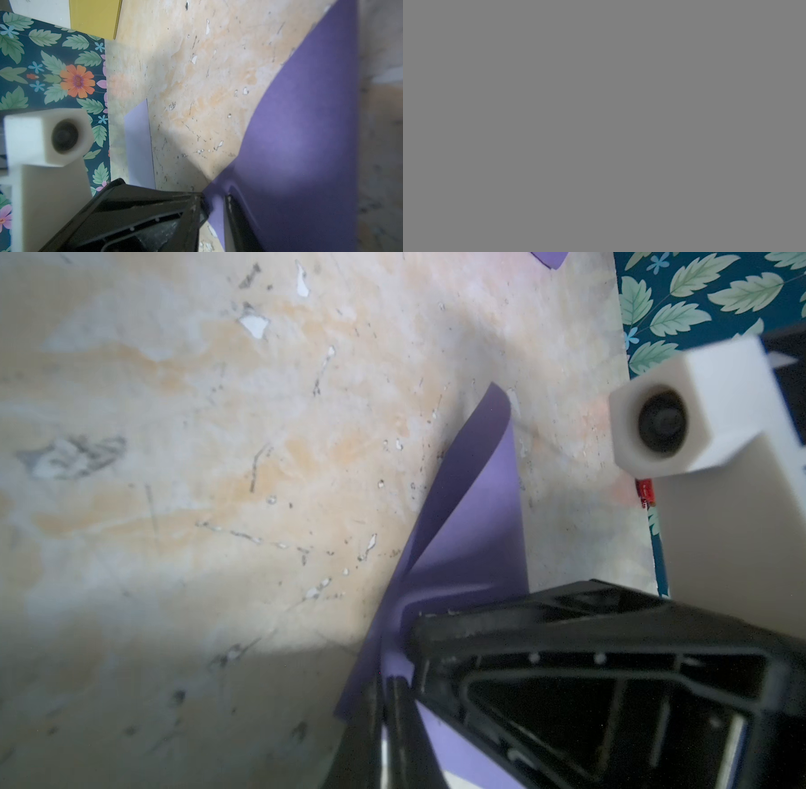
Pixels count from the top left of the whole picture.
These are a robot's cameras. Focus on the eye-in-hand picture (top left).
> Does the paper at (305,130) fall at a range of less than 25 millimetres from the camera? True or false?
false
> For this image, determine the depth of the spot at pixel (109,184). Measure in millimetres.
About 115 millimetres from the camera.
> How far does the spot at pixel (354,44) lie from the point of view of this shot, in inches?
That's 1.9 inches.
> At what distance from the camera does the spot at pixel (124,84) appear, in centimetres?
Approximately 26.4 centimetres.
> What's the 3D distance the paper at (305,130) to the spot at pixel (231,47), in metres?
Around 0.060 metres.
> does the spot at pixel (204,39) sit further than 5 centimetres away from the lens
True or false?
true
